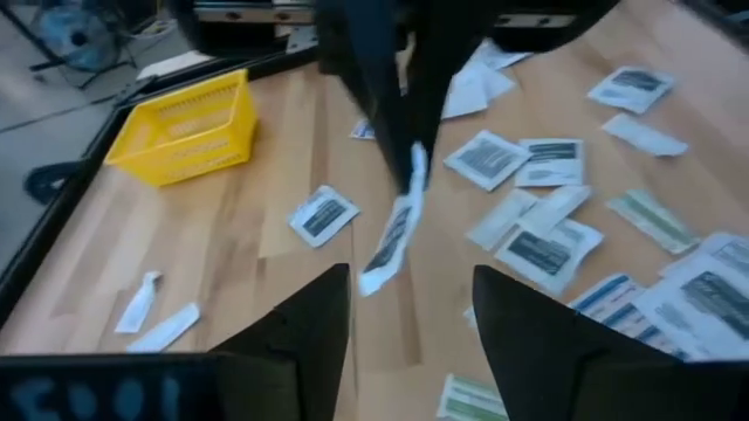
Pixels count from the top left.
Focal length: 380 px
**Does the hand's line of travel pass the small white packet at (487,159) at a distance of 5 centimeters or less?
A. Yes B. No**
B.

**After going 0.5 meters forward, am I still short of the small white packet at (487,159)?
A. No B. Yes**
A.

